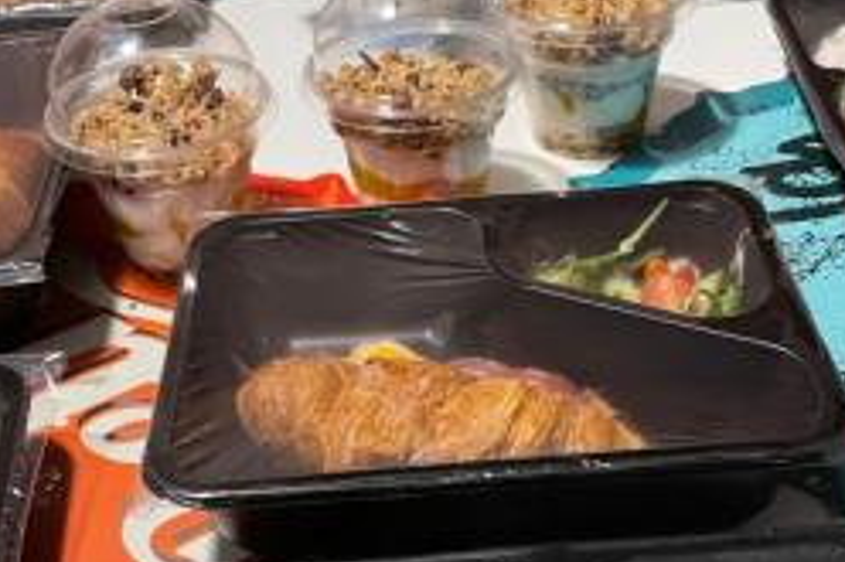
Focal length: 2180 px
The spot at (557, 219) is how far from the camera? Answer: Around 0.803 metres.
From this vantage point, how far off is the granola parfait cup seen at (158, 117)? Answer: Around 0.844 metres.
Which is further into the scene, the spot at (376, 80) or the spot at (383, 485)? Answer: The spot at (376, 80).
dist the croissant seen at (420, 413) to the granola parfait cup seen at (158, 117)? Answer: Around 0.208 metres.
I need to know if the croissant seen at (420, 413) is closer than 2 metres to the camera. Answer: Yes.
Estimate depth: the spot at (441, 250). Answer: Around 0.797 metres.
